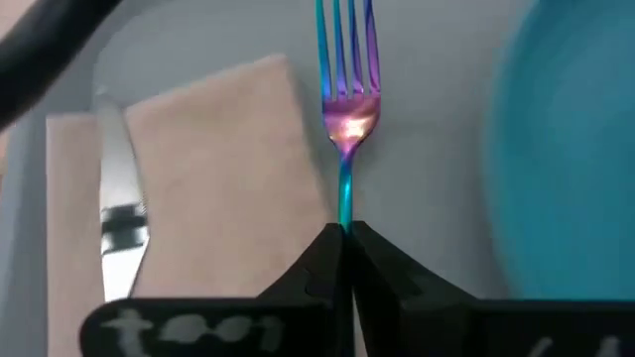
> How far into the scene is the knife at pixel (121, 198), counting from the camera in centimeters? No need to be exact.
About 14cm.
> How far into the scene is the iridescent fork at pixel (346, 109), counting from the camera in centimeters? No need to be exact.
About 11cm.
> How far into the scene is the tray at pixel (427, 149), counting from the camera in centimeters? No need to be exact.
About 14cm.
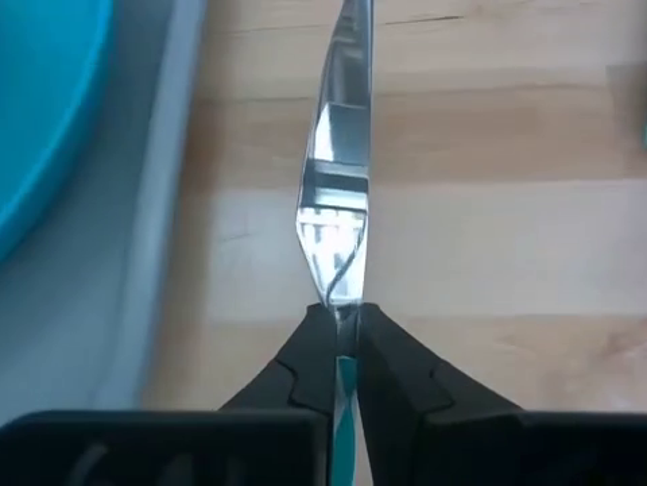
> How far into the scene is the blade at pixel (334, 203), counting from the camera in centimeters? No need to be exact.
About 11cm.
> How far into the scene is the surface at (581, 458), counting from the camera in centimeters? No need to be exact.
About 4cm.
> How far into the scene is the surface at (340, 231), counting from the camera in centimeters? No need to be exact.
About 11cm.
